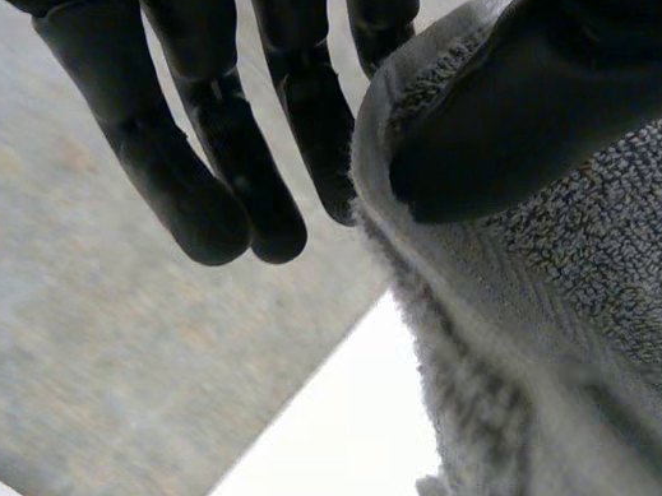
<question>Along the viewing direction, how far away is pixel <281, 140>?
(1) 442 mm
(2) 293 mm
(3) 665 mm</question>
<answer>3</answer>
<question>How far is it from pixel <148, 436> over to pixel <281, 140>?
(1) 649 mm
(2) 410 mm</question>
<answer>2</answer>
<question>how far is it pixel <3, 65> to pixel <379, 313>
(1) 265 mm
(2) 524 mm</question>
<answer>2</answer>
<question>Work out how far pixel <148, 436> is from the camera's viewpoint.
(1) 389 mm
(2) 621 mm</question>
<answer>2</answer>
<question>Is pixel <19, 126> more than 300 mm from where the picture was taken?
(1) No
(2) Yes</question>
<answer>2</answer>
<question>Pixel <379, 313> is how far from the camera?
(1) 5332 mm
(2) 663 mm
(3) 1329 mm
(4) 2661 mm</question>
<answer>2</answer>
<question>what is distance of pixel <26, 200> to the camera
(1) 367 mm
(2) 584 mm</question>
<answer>2</answer>
